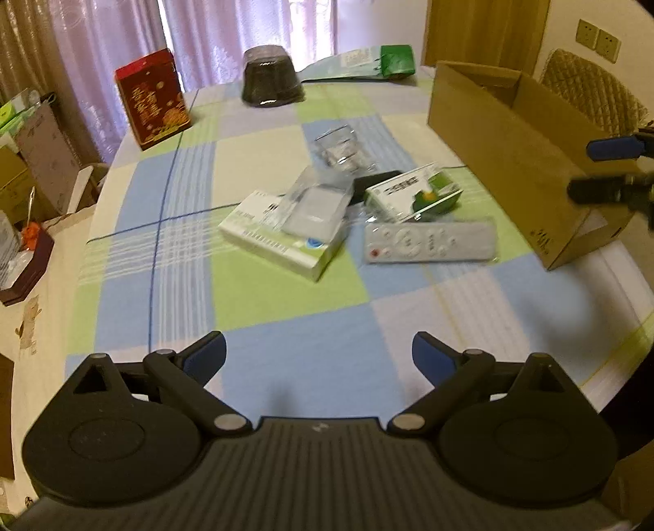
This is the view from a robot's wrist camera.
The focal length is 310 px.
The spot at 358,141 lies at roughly 0.448 m from the camera.
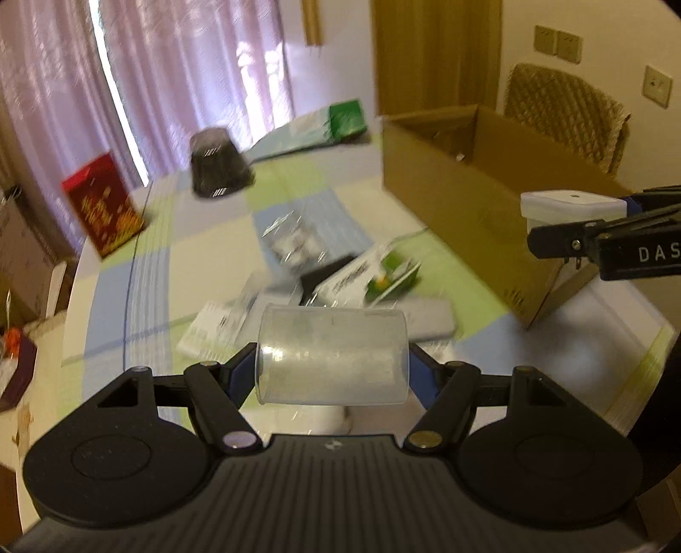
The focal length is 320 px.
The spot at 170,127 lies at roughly 1.249 m from the camera.
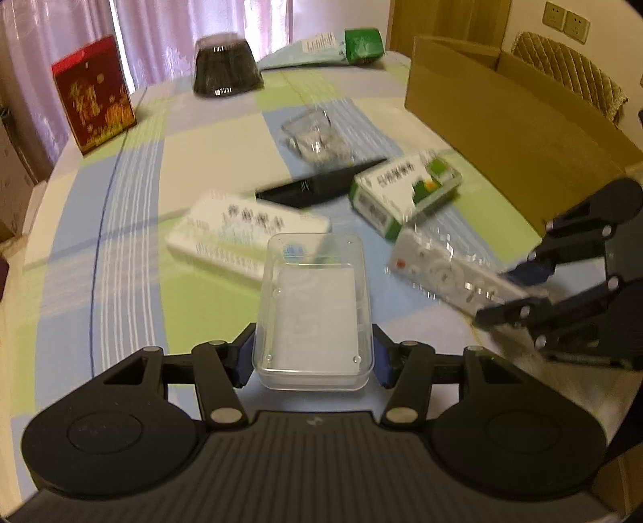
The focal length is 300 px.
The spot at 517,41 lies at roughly 0.597 m from the camera.
